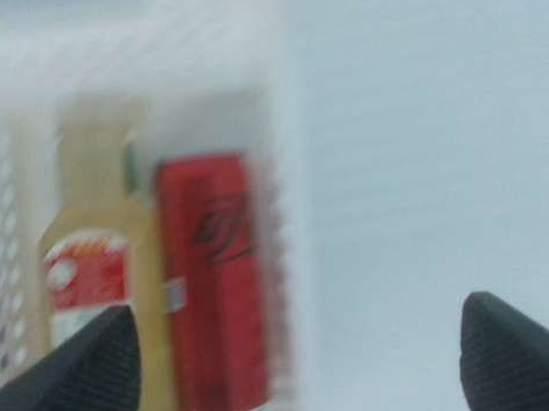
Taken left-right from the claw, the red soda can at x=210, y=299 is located 4.2 cm to the left.
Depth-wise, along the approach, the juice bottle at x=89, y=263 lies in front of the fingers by 12.7 cm.
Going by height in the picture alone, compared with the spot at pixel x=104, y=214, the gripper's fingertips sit lower.
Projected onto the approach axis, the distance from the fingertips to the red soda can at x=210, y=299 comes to 13.1 cm.
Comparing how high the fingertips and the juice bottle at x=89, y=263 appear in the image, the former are lower.
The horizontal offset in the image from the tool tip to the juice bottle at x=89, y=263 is 9.9 cm to the left.
